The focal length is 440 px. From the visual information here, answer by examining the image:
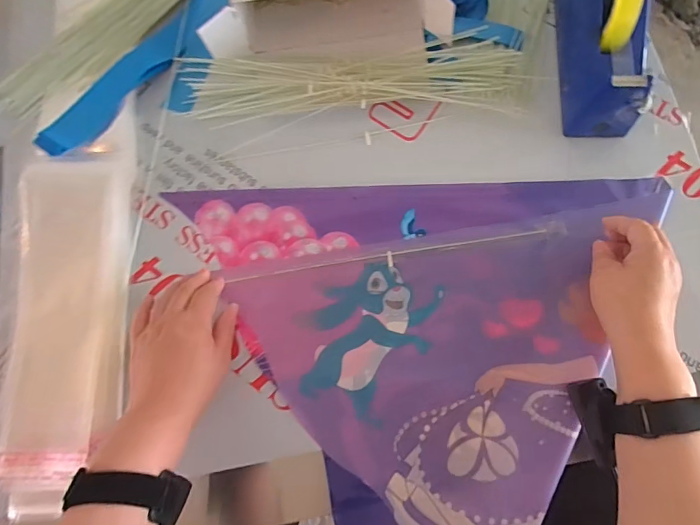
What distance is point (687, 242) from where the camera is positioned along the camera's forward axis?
43.6cm

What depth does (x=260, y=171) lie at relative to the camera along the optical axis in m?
0.523

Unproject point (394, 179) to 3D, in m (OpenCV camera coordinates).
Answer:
(0.054, -0.097, 0.507)

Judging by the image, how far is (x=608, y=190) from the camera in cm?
45.2

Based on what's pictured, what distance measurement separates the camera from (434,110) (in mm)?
505

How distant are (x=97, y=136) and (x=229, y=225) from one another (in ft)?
0.617

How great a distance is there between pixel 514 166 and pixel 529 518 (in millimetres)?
348

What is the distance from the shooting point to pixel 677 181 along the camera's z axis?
0.438m

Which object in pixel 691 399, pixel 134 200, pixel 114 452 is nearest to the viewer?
pixel 691 399

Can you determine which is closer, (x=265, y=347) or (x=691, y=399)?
(x=691, y=399)

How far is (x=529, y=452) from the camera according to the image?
0.405 metres

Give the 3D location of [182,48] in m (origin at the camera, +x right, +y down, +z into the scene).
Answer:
(-0.204, -0.267, 0.563)

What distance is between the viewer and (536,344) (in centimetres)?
43.0

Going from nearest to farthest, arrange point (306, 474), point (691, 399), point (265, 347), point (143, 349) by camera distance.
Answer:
point (691, 399)
point (143, 349)
point (265, 347)
point (306, 474)

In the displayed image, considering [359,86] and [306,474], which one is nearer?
[359,86]

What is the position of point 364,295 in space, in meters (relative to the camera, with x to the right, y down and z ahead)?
(0.018, 0.034, 0.476)

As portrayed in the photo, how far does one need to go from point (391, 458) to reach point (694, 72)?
1076mm

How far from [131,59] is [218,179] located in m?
0.194

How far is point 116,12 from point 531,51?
52.2 centimetres

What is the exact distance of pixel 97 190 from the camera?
519 millimetres

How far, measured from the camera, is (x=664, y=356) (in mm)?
321

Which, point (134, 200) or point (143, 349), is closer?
point (143, 349)

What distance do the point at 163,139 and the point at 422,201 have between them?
0.316 m
